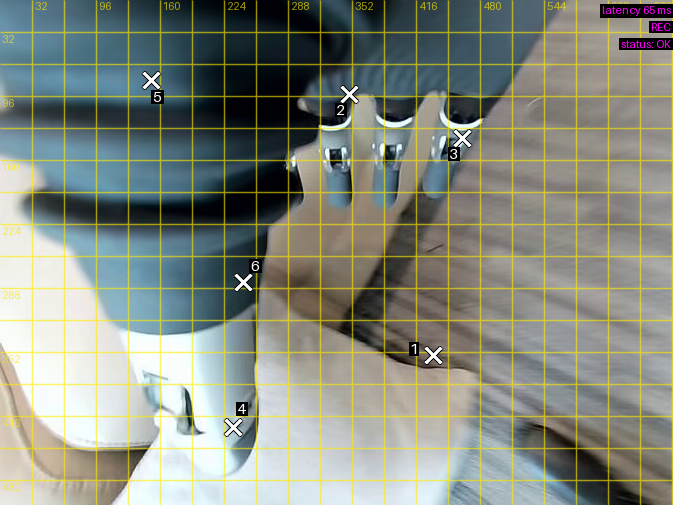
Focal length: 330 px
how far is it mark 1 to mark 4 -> roughly 440 millimeters
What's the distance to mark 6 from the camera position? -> roughly 65 millimeters
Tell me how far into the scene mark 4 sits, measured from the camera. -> roughly 87 millimeters
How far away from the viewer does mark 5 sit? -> roughly 41 millimeters
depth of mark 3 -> roughly 147 millimeters
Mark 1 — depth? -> roughly 478 millimeters
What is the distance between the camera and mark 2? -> roughly 77 millimeters
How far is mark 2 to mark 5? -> roughly 48 millimeters
